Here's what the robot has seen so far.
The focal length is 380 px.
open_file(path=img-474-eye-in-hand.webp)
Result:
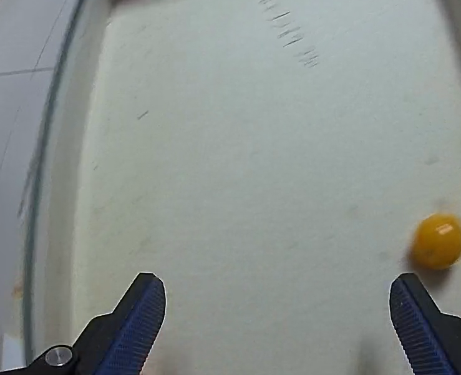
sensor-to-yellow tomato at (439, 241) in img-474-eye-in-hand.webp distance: 12.9 centimetres
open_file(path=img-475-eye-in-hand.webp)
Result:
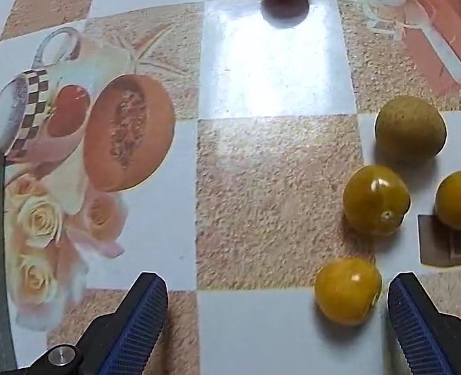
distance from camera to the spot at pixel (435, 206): 12.4 centimetres
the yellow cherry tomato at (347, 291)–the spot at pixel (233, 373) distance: 5.0 centimetres
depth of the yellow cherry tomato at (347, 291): 11.0 centimetres
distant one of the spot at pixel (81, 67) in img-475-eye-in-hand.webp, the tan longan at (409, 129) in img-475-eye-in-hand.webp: the spot at pixel (81, 67) in img-475-eye-in-hand.webp
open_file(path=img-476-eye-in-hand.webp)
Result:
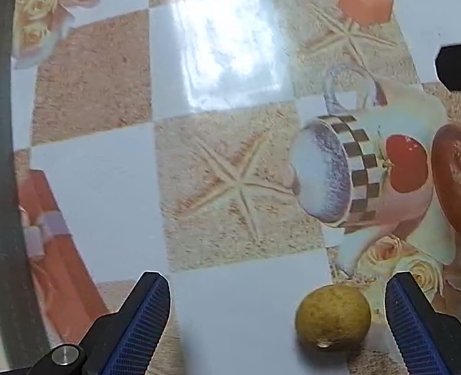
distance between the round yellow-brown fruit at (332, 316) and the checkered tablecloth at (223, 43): 13.0 centimetres
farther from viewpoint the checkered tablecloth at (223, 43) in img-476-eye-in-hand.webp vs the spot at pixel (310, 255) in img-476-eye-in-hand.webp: the checkered tablecloth at (223, 43) in img-476-eye-in-hand.webp
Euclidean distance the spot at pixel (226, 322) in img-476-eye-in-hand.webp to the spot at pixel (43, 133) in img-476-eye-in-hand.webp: 12.2 centimetres
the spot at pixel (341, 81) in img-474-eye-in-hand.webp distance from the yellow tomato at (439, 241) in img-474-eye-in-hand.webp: 8.9 centimetres
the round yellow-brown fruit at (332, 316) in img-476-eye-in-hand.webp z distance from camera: 12.3 centimetres
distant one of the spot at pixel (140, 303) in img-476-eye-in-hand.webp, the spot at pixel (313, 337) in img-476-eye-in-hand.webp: the spot at pixel (313, 337) in img-476-eye-in-hand.webp
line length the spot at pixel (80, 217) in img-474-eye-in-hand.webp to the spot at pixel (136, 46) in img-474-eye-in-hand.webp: 10.1 centimetres
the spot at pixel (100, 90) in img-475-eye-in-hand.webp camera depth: 16.5 centimetres
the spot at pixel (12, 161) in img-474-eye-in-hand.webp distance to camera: 96.4 centimetres
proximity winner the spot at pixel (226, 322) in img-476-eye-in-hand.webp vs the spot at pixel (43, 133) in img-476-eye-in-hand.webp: the spot at pixel (226, 322) in img-476-eye-in-hand.webp
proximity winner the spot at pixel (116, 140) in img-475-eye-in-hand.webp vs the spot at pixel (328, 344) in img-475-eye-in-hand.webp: the spot at pixel (328, 344) in img-475-eye-in-hand.webp
